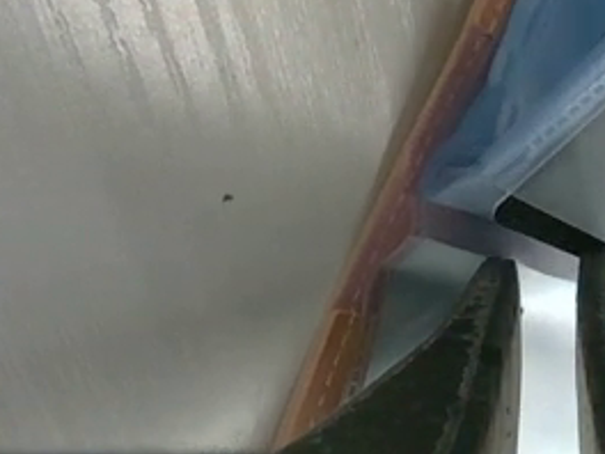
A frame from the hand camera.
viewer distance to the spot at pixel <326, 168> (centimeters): 13.5
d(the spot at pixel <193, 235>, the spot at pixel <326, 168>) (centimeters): 1.9
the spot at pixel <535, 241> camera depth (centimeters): 14.3
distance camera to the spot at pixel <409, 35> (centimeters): 13.4
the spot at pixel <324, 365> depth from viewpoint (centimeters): 14.3
